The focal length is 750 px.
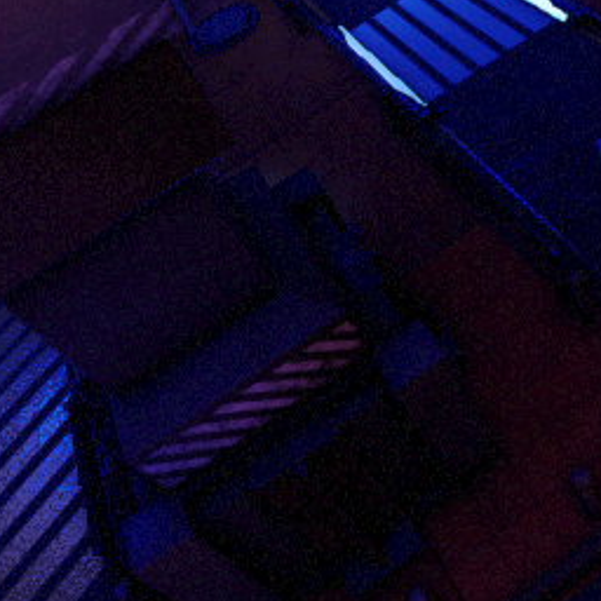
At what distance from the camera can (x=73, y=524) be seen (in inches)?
516

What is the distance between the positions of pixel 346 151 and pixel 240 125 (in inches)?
123

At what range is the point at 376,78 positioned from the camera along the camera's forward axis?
1577cm

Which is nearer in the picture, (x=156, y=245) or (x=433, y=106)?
(x=156, y=245)

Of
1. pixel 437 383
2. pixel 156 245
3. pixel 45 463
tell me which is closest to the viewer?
pixel 156 245

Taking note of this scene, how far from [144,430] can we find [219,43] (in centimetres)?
1337

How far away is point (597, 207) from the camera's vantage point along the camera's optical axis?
475 inches

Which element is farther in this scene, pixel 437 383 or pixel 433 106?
pixel 433 106

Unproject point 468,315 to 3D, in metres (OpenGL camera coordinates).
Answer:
(2.62, -0.12, -11.82)

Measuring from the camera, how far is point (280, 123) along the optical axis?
16.3m

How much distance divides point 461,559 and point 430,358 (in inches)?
118

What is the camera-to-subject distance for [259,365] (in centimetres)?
822

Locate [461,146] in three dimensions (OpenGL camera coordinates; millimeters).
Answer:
(3106, 3029, -13984)

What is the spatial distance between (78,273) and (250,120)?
415 inches

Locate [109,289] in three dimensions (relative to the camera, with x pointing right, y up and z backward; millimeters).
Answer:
(-1759, 186, -7238)

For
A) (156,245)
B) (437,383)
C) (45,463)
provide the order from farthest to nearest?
1. (45,463)
2. (437,383)
3. (156,245)

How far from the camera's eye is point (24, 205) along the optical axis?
5.82m

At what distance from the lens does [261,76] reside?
57.5 feet

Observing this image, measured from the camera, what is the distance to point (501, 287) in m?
11.8

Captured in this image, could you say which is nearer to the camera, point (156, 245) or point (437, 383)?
point (156, 245)

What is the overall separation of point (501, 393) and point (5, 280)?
7169mm

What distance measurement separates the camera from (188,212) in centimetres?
698

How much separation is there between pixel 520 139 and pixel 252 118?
626 centimetres
